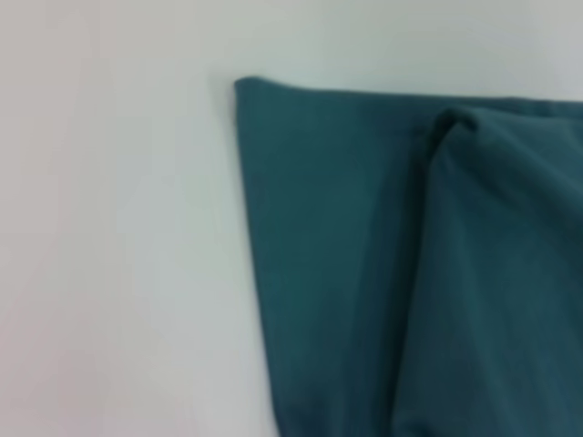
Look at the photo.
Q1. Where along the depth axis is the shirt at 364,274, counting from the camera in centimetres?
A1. Roughly 25.2 cm.

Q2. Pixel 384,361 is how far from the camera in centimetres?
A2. Roughly 24.2 cm.

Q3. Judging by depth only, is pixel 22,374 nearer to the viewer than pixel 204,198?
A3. Yep.

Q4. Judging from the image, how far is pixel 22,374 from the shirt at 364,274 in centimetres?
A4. Roughly 14.3 cm.

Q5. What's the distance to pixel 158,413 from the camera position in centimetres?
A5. Roughly 20.6 cm.

